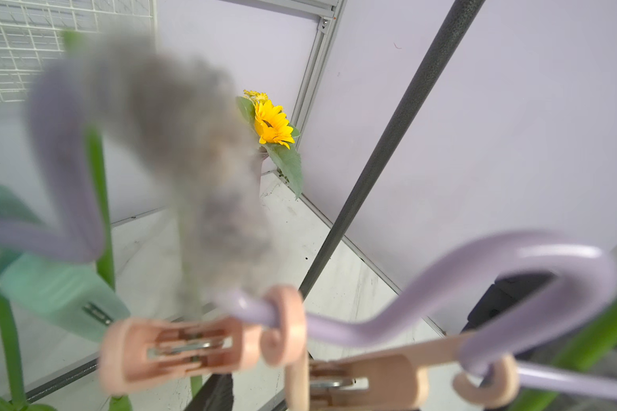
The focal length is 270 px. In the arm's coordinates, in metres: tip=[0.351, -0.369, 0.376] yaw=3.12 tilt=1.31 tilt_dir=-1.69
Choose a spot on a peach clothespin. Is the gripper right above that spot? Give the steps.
Peach clothespin: pixel (394, 369)
Where the gripper would land: (305, 380)
Error right in the picture ≈ 0.014 m
Error up in the picture ≈ -0.007 m, ignoring height (the point only appears above the landing spot because of the viewpoint)
Picture right, in the arm's axes = (cos(yaw), sin(yaw)) = (cos(3.12), sin(3.12)) = (-1.000, 0.022)
Picture up, in the arm's axes = (-sin(yaw), cos(yaw)) = (-0.022, -1.000)
Move = error right × picture right + error up × picture up = 0.014 × (-1.000, 0.022) + (-0.007) × (-0.022, -1.000) = (-0.014, 0.007) m
Target = tip + move = (0.351, -0.369) + (-0.014, 0.007) = (0.337, -0.362) m
Distance to move = √((-0.014)² + 0.007²) = 0.016 m
Lined up (within 0.02 m)? 0.016 < 0.02, so yes
